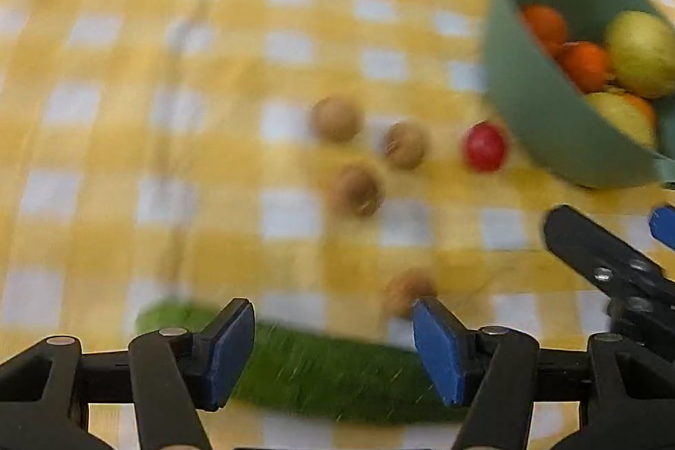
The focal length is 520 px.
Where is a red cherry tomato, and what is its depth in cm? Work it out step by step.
Location: (483, 146)
Opposite edges: (485, 122), (485, 171)
Size in pixels = 171 - 122 = 49 px
Real size ~ 3.0 cm
Depth = focal length * real size / size in pixels = 520 * 3.0 / 49 = 31.8 cm
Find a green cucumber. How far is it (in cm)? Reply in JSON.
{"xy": [324, 372], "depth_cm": 19.3}
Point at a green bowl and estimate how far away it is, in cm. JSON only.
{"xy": [537, 111], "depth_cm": 28.0}
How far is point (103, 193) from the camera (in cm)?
24.0
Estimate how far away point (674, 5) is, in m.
0.551
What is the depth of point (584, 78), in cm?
34.8
